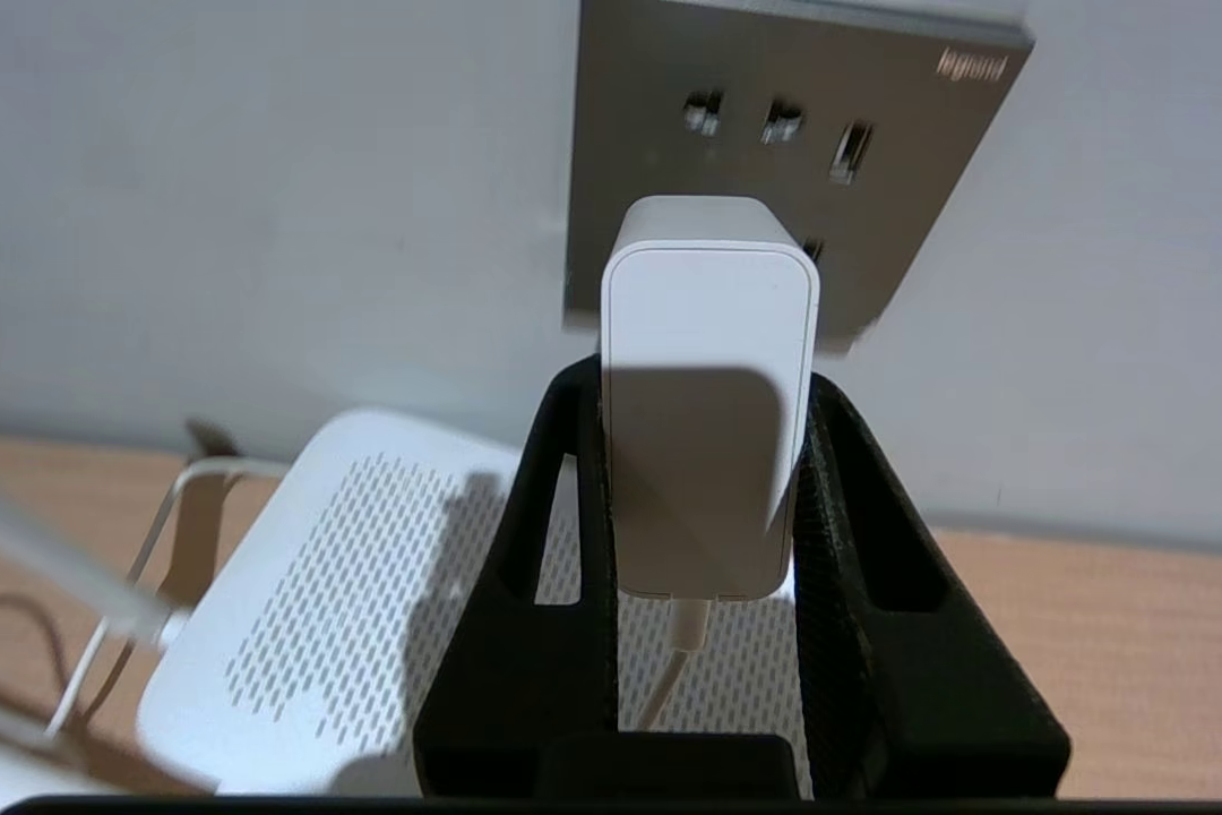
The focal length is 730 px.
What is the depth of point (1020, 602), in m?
0.290
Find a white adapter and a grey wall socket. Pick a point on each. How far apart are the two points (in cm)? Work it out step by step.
White adapter: at (713, 286), depth ≈ 9.7 cm
Grey wall socket: at (793, 69), depth ≈ 15.4 cm
Offset across the image ≈ 6.1 cm
Depth offset = 15.4 − 9.7 = 5.7 cm
Total distance = √(offset across the image² + depth offset²) = √(6.1² + 5.7²) = 8.3 cm
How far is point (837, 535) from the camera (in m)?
0.089
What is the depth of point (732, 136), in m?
0.166
